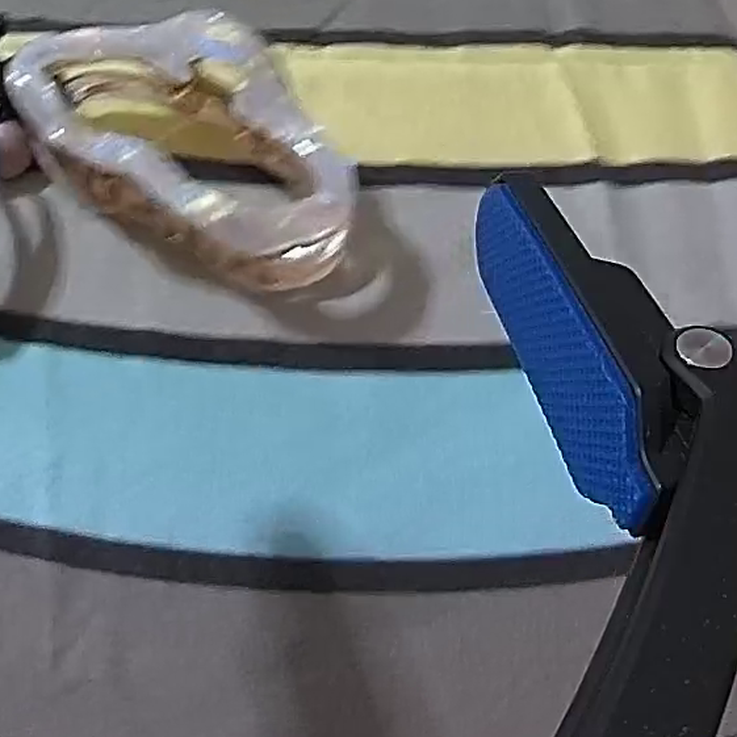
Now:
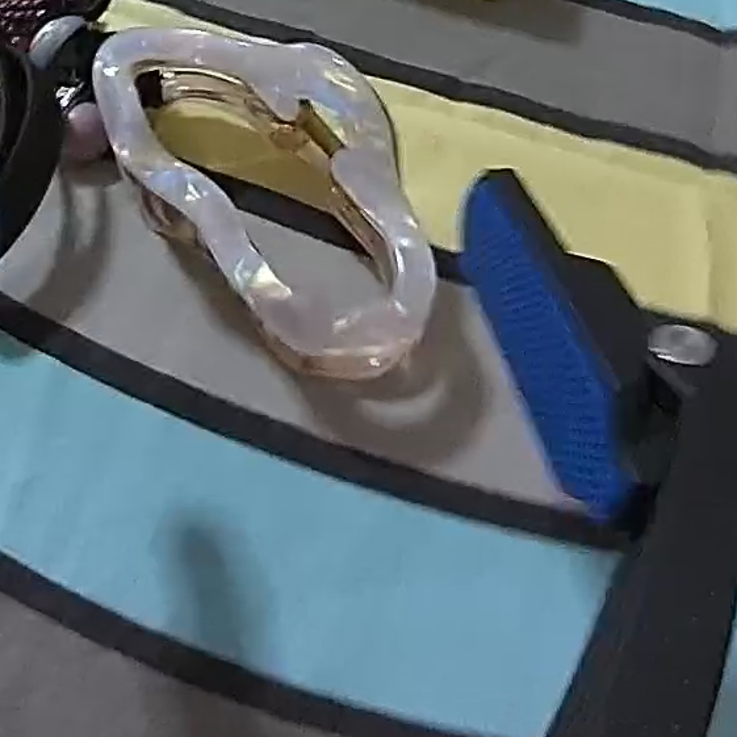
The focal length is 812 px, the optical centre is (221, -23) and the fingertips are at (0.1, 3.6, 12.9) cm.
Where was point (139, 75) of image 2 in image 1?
[51, 77]
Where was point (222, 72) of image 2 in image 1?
[119, 61]
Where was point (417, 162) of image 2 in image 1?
[303, 91]
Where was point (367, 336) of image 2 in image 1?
[307, 227]
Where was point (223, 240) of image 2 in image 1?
[162, 183]
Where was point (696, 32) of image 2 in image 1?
out of view
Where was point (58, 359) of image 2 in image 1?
[46, 344]
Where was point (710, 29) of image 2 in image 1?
out of view
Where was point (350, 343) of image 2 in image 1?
[295, 237]
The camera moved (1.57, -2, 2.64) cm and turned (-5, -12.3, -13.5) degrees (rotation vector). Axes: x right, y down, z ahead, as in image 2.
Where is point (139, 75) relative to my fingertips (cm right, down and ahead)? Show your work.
In image 1: (51, 77)
Lens distortion: small
With the camera's turn undone = (51, 77) rotated by (5, 12.3, 13.5) degrees = (217, -16)
Disparity in y = -16 − 75 = -91 px
Pixels from centre = -16 − (-23) = 7 px
Depth = (focal length × move down − pixels from centre × move ahead) ÷ disparity = (812 × (-2) − 7 × 2.64) ÷ (-91) = (-1624 − 18.48) ÷ (-91) = -1642.48 ÷ (-91) = 18.0 cm
Right of the camera = (x − centre x) × depth ÷ focal length = (139 − 221) × 18.0 ÷ 812 = -1.8 cm
Down from the camera = (y − centre y) × depth ÷ focal length = (75 − (-23)) × 18.0 ÷ 812 = 2.2 cm
Offset = (right, down, depth) − fingertips = (-1.8, 2.2, 18.0) − (0.1, 3.6, 12.9) = (-1.9, -1.4, 5.1) cm
Would closing now pinch that exact spot? no
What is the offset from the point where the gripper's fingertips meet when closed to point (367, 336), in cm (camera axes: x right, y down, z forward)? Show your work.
In image 1: (307, 227)
Lens distortion: too large to triangulate
Estimated depth ≈ 13.7 cm
Right of the camera ≈ 2.7 cm
Down from the camera ≈ 6.6 cm
Offset = (right, down, depth) − fingertips = (2.7, 6.6, 13.7) − (0.1, 3.6, 12.9) = (2.6, 3.0, 0.8) cm
Would closing now pinch that exact spot? no
